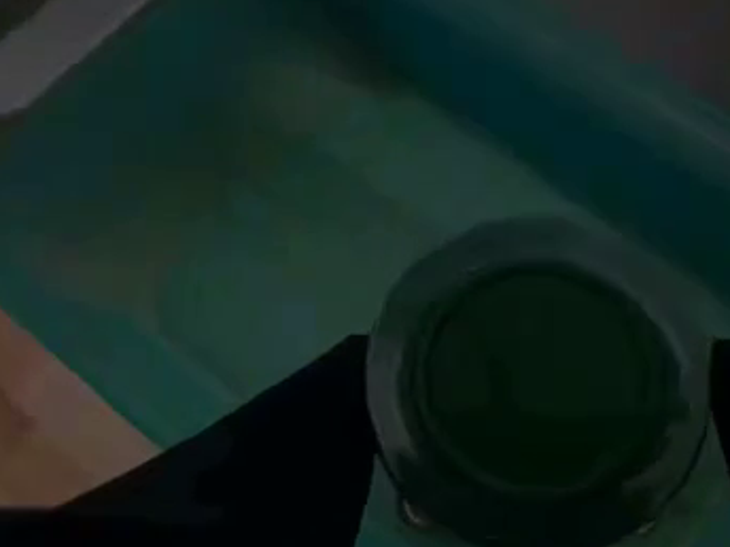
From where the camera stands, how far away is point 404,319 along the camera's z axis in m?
0.097

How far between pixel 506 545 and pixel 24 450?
173 millimetres

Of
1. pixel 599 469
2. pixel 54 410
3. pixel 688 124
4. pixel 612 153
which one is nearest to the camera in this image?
pixel 599 469

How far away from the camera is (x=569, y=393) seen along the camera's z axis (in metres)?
0.087

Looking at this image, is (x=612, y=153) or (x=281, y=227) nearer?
(x=612, y=153)

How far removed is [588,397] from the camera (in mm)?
87

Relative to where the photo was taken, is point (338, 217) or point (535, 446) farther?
point (338, 217)

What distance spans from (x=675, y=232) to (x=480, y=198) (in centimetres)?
6.2

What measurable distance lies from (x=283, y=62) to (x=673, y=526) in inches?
7.27

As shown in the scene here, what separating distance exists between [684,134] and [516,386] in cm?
9.4

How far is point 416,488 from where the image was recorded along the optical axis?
89mm

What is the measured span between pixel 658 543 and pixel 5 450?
183 mm

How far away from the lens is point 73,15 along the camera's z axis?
0.583 feet

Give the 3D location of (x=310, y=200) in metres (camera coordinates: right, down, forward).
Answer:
(-0.016, -0.024, 0.228)

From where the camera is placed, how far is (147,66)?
0.194 meters

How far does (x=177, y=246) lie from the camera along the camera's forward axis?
0.750ft

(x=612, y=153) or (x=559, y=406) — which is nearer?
(x=559, y=406)

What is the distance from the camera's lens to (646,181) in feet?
0.574

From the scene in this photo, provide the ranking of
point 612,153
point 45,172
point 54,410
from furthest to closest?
1. point 54,410
2. point 45,172
3. point 612,153

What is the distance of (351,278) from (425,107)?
2.46 inches

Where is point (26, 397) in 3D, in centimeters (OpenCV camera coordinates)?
(-9.6, 3.6, 22.2)

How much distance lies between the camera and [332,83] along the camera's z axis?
0.774ft

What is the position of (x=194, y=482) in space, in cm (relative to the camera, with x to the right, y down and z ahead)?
(-1.5, 1.9, 6.7)
